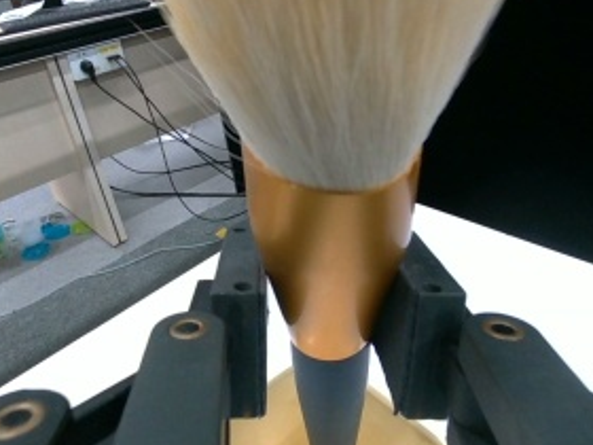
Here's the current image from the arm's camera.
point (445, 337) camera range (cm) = 7.9
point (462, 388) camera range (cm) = 7.4
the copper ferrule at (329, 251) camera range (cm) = 7.5
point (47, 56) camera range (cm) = 84.5
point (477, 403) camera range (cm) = 6.9
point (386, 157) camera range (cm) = 6.7
